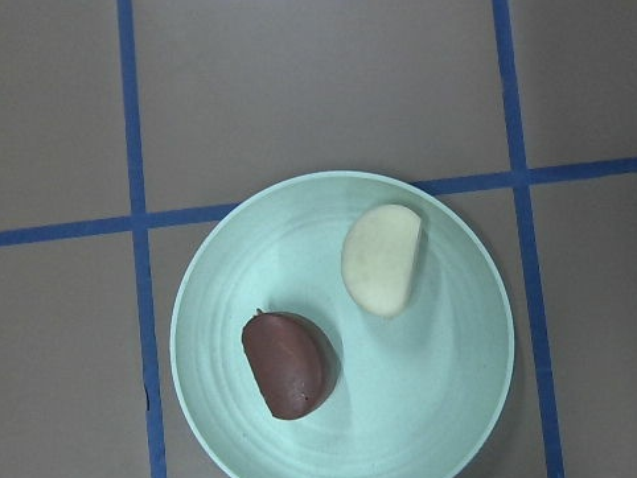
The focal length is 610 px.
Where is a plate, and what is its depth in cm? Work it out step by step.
Position in the image: (414, 404)
Edges: (171, 344), (513, 344)
Size in pixels = 513 - 171 = 342 px
Physical size ≈ 20.0 cm
Depth = focal length · physical size / size in pixels = 610 · 20.0 / 342 = 35.7 cm
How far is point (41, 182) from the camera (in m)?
0.396
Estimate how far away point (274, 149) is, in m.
0.387
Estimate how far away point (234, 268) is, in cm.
37.6
